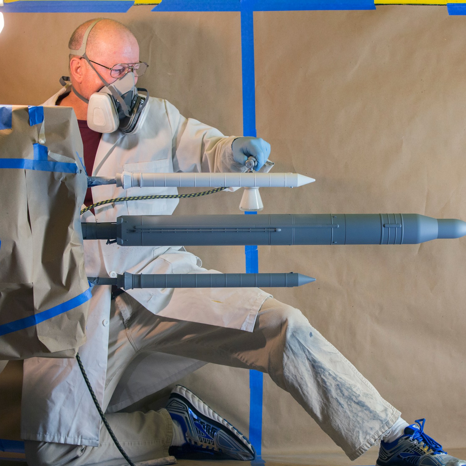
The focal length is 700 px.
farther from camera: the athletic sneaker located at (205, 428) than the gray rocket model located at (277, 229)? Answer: yes
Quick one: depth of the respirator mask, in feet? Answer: It's 6.0 feet away.
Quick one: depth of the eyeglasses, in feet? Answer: 6.1 feet from the camera.
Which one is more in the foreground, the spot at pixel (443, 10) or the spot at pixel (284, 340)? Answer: Should be the spot at pixel (284, 340).
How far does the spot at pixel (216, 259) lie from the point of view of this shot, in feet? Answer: Somewhere near 7.1 feet.
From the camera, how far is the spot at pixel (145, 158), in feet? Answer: Around 6.3 feet.
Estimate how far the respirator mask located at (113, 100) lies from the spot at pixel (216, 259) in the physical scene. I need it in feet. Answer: It comes to 2.0 feet.
